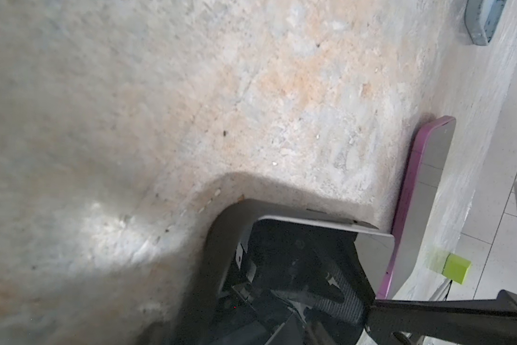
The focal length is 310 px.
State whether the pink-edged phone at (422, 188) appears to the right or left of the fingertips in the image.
Right
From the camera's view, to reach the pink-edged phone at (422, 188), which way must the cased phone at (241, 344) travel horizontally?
Right
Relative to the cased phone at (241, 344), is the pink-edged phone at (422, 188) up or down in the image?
Up
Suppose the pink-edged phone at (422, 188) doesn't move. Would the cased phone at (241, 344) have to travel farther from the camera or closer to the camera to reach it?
Farther
